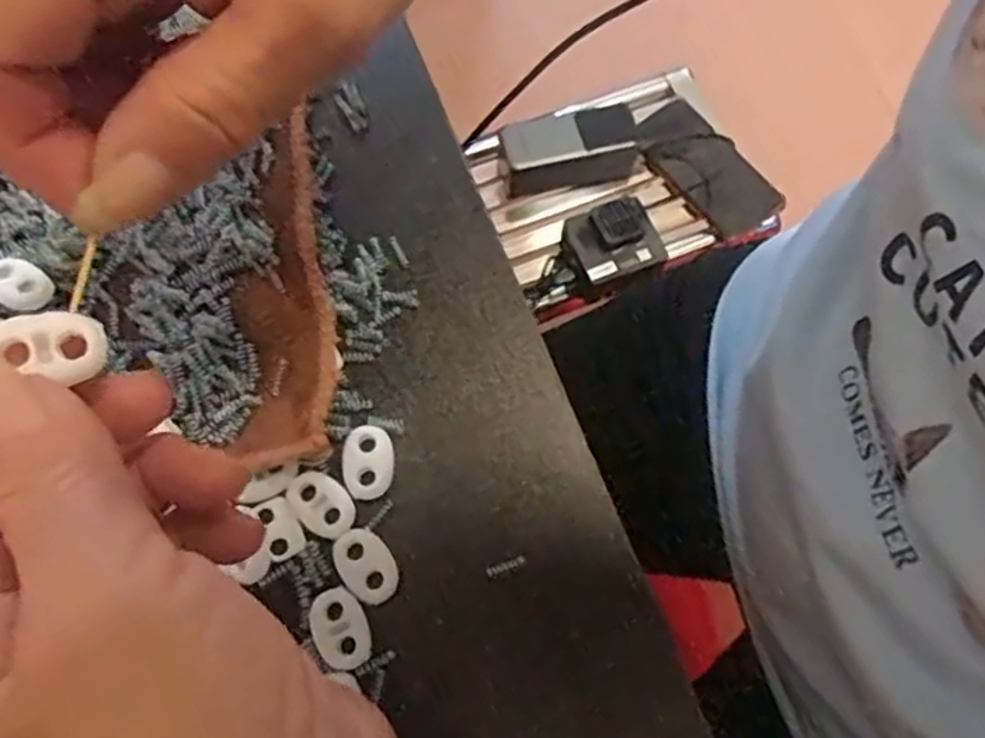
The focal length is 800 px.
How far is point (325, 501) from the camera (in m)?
0.235
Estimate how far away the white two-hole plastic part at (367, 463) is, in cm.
24.2
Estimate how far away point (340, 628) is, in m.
0.223
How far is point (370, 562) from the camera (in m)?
0.229
